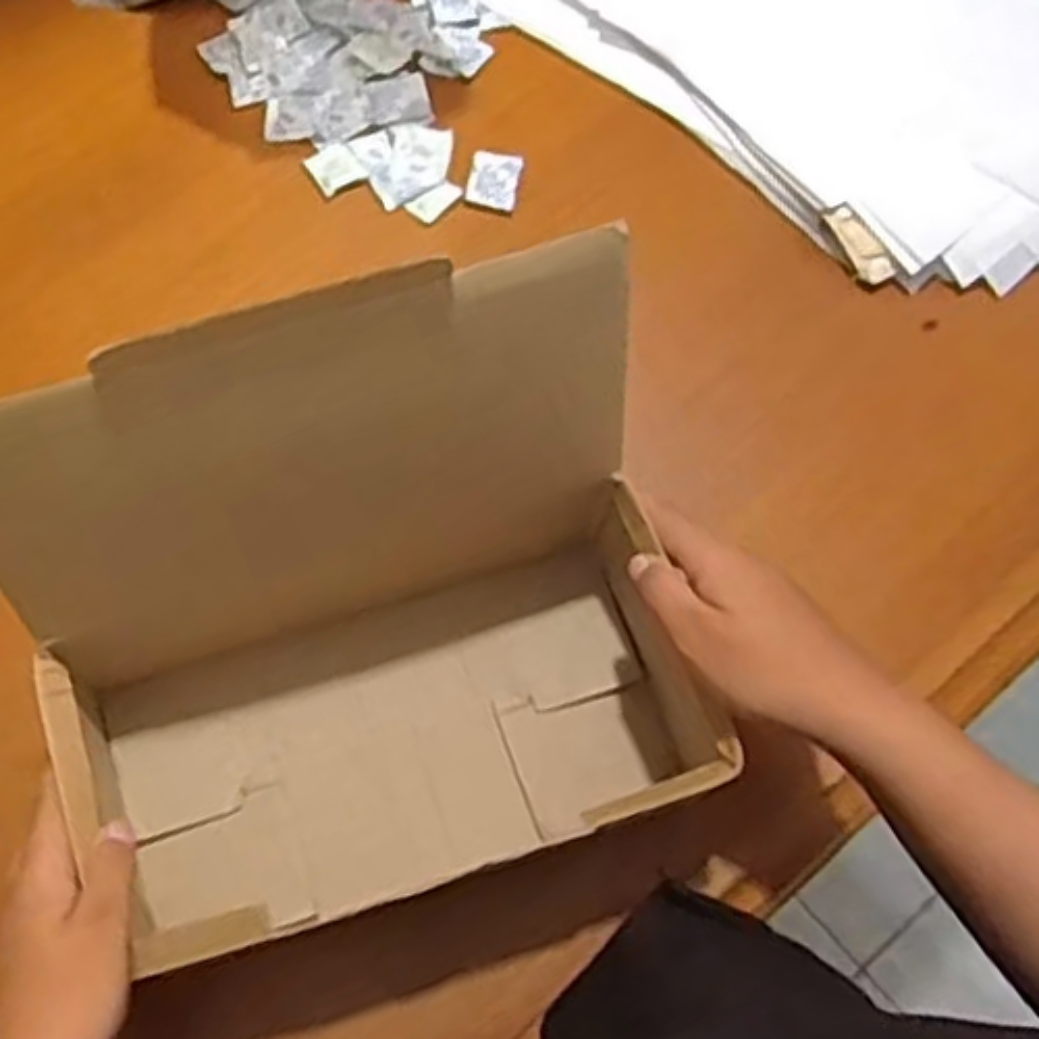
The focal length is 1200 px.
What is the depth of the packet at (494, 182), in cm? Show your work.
Edge pixels: (499, 153), (488, 209)
Actual size ~ 3.4 cm
Size in the image = sqrt((499 - 488)**2 + (209 - 153)**2) = 57 px
Distance from the camera = focal length * actual size / size in the image = 1200 * 3.4 / 57 = 71.6 cm
